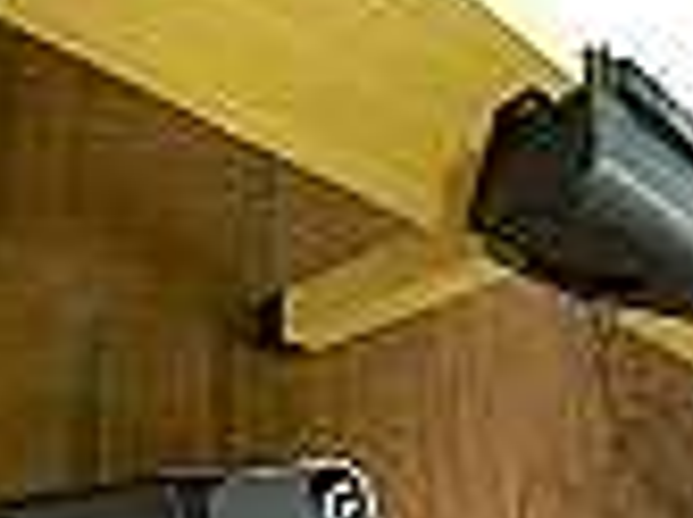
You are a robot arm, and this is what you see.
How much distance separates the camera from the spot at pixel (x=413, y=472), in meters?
1.370 meters, roughly.
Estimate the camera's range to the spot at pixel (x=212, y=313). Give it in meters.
Around 1.162 meters.
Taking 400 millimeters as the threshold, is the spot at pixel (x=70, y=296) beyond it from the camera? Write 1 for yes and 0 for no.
1
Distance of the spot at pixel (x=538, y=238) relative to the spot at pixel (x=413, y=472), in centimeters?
Roughly 106.6 centimeters in a straight line.
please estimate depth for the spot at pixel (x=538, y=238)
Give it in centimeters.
The spot at pixel (x=538, y=238) sits about 38.1 centimeters away.
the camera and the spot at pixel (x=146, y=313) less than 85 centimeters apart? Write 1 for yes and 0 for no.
0
